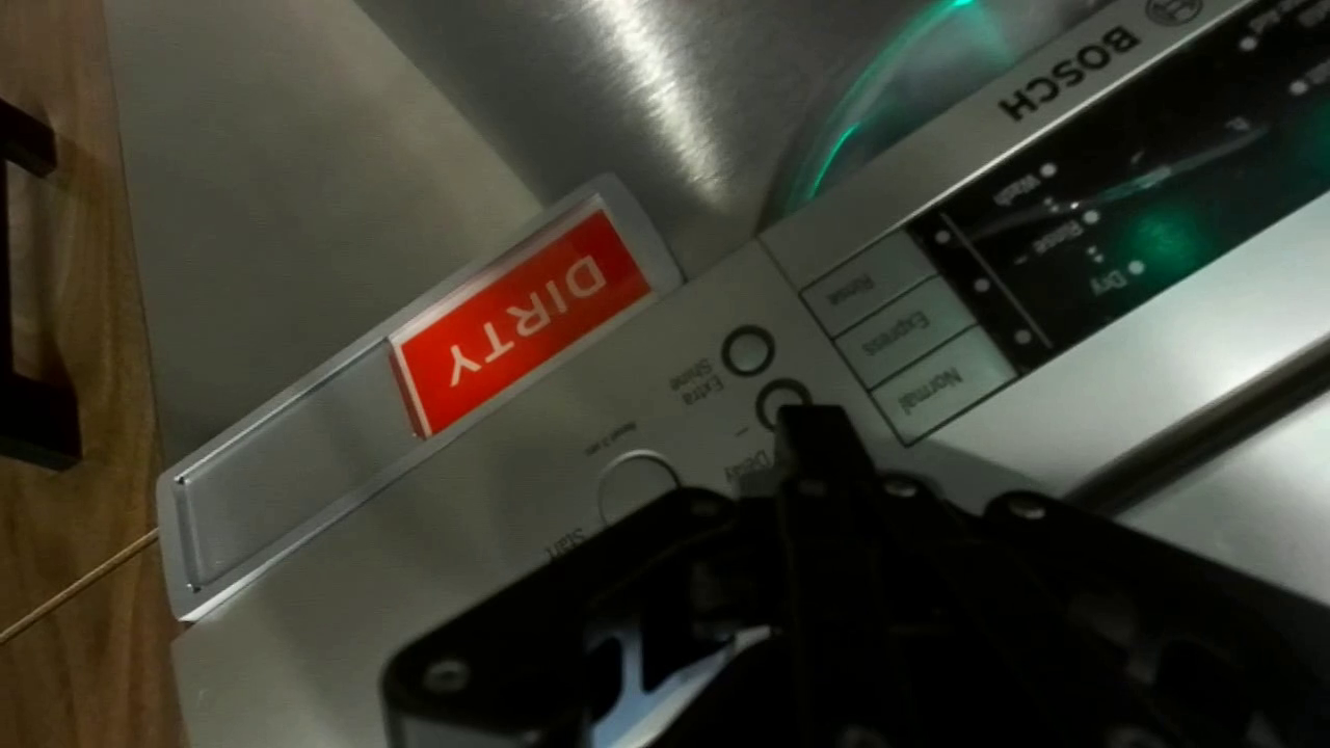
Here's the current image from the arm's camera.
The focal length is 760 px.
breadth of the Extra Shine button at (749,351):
1.3 centimeters
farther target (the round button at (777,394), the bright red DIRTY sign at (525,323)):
the bright red DIRTY sign
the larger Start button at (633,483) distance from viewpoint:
18.5 centimeters
